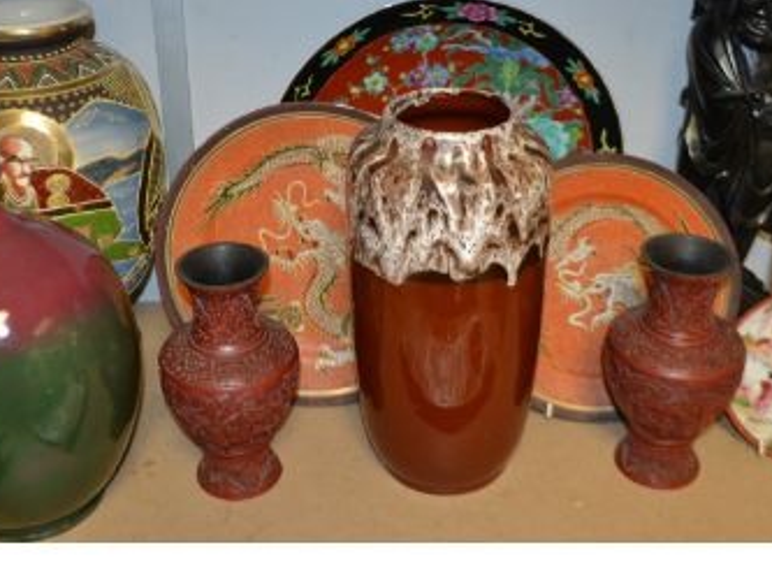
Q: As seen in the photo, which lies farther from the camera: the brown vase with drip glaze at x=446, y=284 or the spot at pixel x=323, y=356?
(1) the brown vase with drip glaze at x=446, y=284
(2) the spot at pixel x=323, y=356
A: (2) the spot at pixel x=323, y=356
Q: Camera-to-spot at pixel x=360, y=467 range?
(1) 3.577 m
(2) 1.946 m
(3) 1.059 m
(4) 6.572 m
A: (3) 1.059 m
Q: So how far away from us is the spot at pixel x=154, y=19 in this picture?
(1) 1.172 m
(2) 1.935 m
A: (1) 1.172 m
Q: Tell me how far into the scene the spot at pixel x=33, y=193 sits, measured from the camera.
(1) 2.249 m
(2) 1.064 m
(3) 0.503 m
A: (2) 1.064 m
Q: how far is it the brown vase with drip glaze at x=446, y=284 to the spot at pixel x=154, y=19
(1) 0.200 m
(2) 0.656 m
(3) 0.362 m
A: (3) 0.362 m
